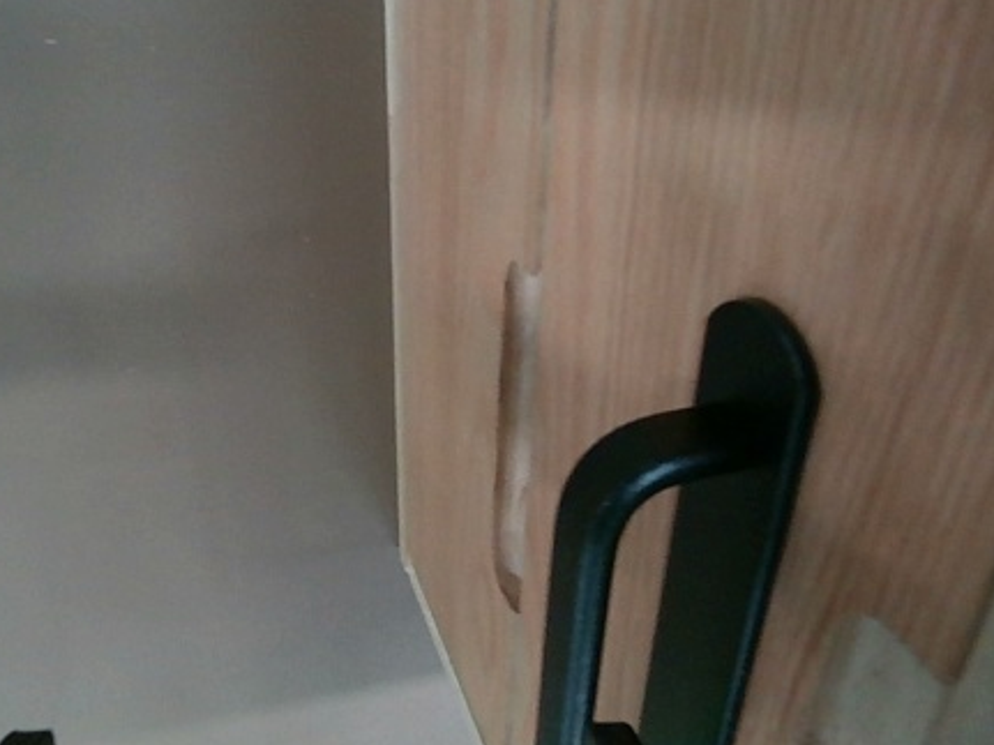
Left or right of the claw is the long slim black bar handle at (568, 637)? right
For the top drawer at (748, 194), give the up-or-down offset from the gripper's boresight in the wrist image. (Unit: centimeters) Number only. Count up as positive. 9.0
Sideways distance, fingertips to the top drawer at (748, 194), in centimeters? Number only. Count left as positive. -7.3
